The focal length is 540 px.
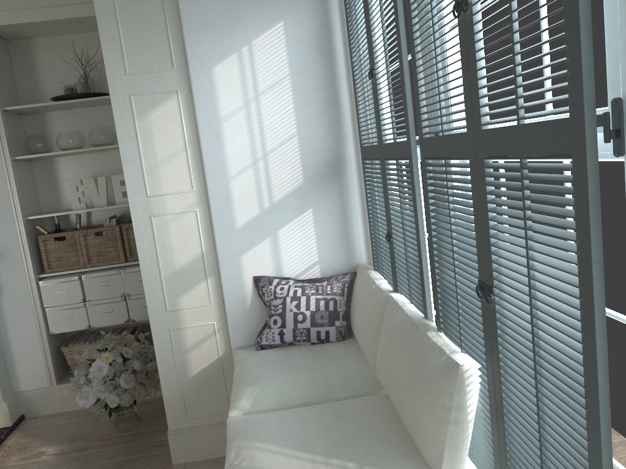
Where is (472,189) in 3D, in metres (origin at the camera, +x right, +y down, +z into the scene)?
(0.39, -0.11, 1.32)

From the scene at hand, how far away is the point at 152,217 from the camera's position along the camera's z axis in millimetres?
2776

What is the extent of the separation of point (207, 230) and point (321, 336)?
0.80 m

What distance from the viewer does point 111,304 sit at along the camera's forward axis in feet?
12.3

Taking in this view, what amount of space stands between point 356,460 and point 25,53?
368cm

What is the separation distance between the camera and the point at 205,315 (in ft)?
9.43

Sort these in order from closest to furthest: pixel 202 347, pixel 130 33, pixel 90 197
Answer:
1. pixel 130 33
2. pixel 202 347
3. pixel 90 197

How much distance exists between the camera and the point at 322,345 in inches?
104

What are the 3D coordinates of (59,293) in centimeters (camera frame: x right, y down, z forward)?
(-173, 40, 369)

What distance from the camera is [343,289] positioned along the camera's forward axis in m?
2.74

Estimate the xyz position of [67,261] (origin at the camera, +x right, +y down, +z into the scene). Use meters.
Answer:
(-1.71, 0.19, 3.79)

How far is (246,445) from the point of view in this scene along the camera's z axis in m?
1.83

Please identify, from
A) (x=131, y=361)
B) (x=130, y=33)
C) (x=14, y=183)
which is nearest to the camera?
(x=130, y=33)

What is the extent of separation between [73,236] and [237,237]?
160 cm

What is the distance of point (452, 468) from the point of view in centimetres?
148

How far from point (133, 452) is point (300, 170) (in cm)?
190

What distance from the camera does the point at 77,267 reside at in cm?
379

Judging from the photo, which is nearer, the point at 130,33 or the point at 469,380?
the point at 469,380

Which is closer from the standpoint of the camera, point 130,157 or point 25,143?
point 130,157

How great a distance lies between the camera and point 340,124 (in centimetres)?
278

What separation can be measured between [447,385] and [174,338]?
1785 millimetres

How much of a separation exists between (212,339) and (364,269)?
0.90 meters

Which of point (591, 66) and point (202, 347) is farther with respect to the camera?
point (202, 347)
